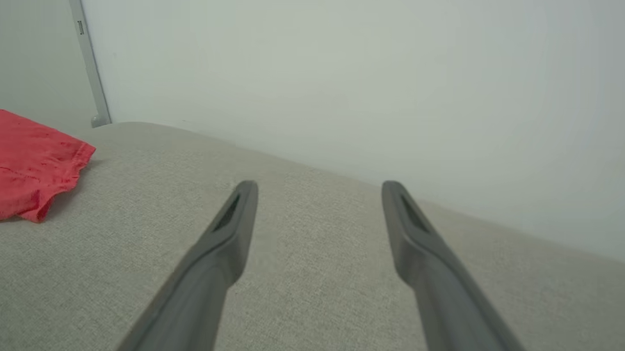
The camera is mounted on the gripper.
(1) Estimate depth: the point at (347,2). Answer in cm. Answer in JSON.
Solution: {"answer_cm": 52.0}
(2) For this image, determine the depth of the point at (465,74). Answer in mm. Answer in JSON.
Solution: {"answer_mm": 484}
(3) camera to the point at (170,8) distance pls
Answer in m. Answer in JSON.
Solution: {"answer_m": 0.693}
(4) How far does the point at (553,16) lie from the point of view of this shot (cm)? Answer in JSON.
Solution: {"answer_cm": 40.6}
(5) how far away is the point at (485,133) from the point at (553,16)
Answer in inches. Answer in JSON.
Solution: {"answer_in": 7.3}
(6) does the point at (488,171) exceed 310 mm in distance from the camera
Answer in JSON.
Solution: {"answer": true}
